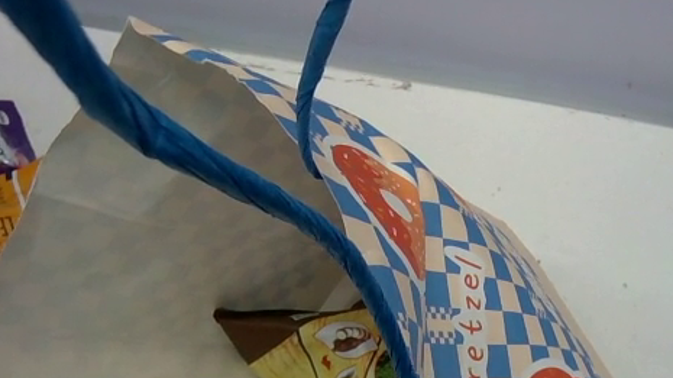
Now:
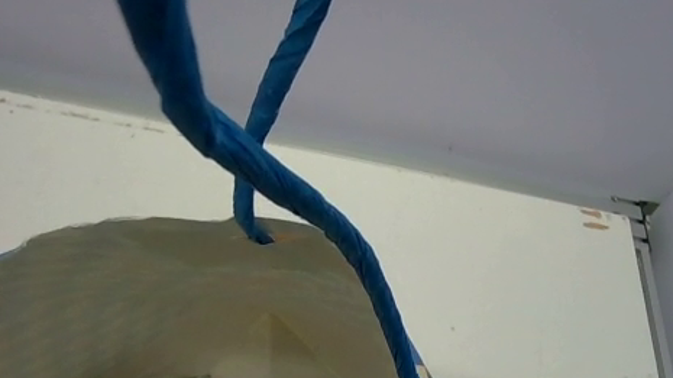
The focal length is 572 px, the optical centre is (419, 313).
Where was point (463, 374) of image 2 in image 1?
[636, 336]
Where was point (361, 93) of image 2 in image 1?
[533, 27]
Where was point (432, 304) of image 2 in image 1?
[603, 258]
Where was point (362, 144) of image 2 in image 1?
[531, 84]
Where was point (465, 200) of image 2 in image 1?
[645, 143]
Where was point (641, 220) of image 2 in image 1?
out of view
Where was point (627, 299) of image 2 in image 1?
out of view
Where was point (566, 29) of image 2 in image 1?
out of view
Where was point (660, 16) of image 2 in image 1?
out of view
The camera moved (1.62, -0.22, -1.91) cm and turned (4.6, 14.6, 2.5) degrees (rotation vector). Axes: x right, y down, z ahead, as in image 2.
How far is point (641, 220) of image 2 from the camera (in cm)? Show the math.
Match in image 1: out of view, so can't triangulate
Depth by eye ≈ 69.6 cm
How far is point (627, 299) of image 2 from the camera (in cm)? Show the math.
Match in image 1: out of view, so can't triangulate
Depth by eye ≈ 60.3 cm
